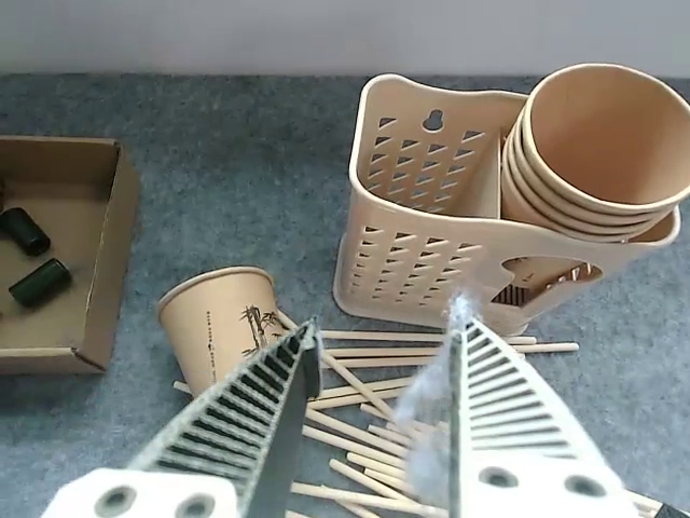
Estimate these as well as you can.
Is it more than 10 centimetres from the camera to the point at (x=535, y=255)? Reply YES or NO. -> YES
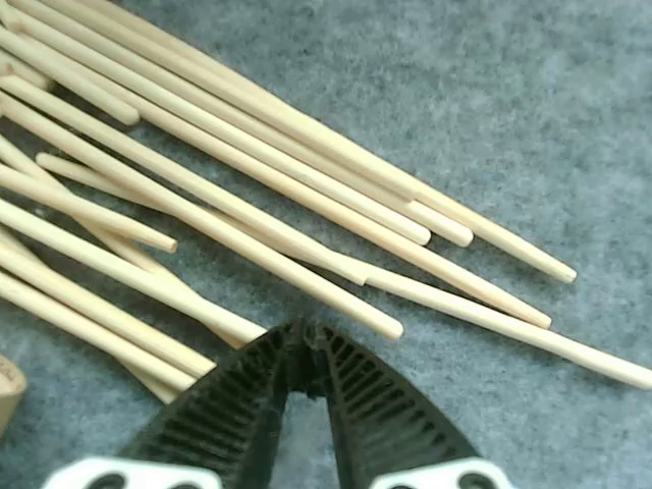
Is it more than 7 centimetres from the camera to the point at (x=555, y=432)? Reply YES or NO. -> YES
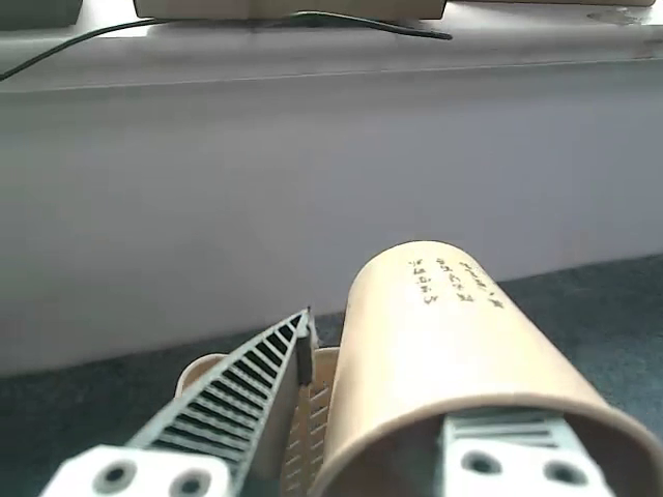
Is it more than 19 centimetres from the camera to the point at (x=25, y=307)? Reply YES or NO. -> YES
